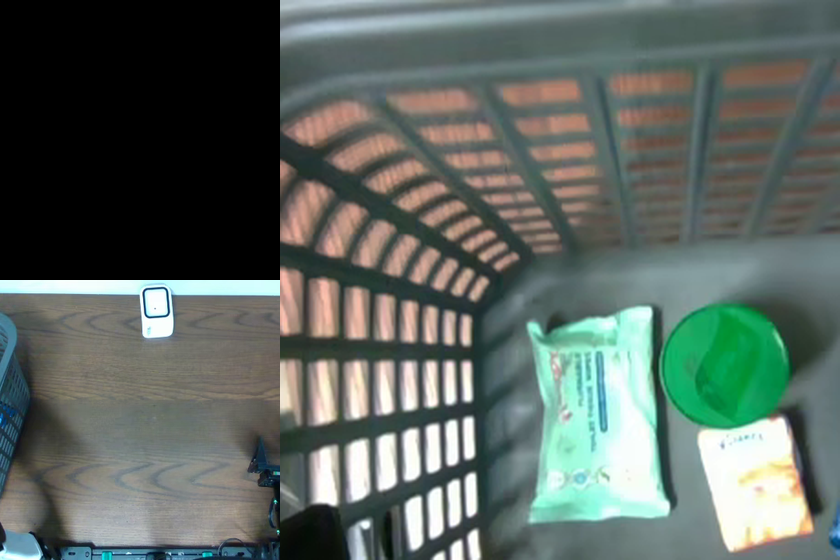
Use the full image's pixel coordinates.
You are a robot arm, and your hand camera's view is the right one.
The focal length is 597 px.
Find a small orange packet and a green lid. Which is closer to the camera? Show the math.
Small orange packet: at (753, 479), depth ≈ 35.4 cm
Green lid: at (725, 363), depth ≈ 30.8 cm
Compare the depths: 30.8 < 35.4
Answer: green lid
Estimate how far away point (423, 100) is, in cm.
19.2
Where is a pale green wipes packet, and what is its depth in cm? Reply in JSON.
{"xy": [597, 416], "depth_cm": 36.8}
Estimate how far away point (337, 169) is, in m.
0.215
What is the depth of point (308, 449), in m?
0.223
